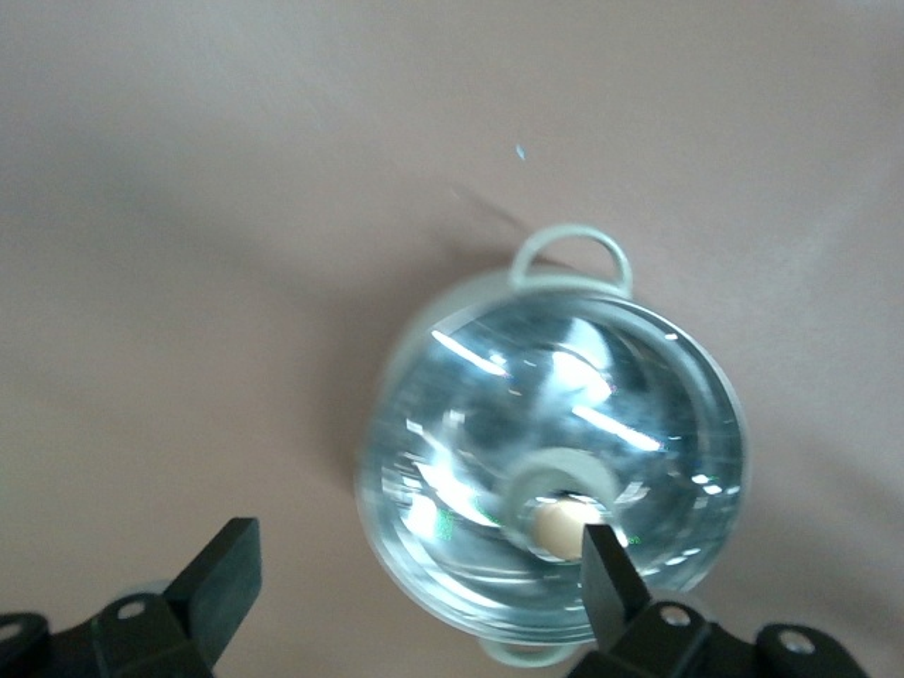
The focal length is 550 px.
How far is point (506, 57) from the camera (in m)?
0.410
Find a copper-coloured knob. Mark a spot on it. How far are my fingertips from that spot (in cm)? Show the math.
Where the fingertips would meet: pixel (422, 552), depth ≈ 16.4 cm
Copper-coloured knob: pixel (561, 526), depth ≈ 28.4 cm
Ahead = object depth - fingertip depth = 28.4 - 16.4 = 12.0 cm
Right of the fingertips ≈ 6.5 cm
Down from the fingertips ≈ 3.2 cm
Distance = sqrt(ahead^2 + right^2 + down^2) = sqrt(12.0^2 + 6.5^2 + 3.2^2) = 14.0 cm
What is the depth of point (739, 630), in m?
0.520
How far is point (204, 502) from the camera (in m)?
0.491
